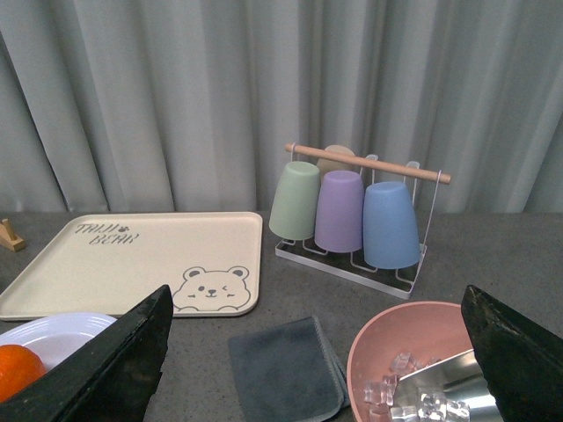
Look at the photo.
Question: What's the camera's distance to the orange near <22, 367> (cm)?
Answer: 35.6 cm

Question: how much to nudge the hand left or right for the orange near <22, 367>
Report lengths in cm.
Answer: left: 27.5 cm

Question: how far is the orange near <22, 367> off the gripper line vertically in the hand cam
Report lengths in cm.
Answer: down: 24.3 cm

